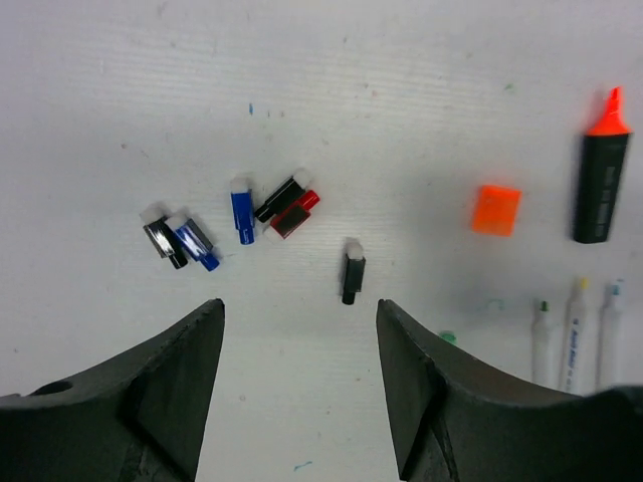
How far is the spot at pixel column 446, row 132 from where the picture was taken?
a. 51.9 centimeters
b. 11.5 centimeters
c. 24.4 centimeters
c
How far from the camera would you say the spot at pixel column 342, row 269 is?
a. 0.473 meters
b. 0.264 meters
b
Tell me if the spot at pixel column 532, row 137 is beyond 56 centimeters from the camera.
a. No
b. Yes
a
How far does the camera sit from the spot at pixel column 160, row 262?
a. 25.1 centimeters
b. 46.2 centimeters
a
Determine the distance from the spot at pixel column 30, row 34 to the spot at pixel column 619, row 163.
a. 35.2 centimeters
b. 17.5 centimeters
a
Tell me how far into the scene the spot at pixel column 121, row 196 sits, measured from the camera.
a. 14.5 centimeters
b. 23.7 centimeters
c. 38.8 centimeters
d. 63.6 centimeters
b
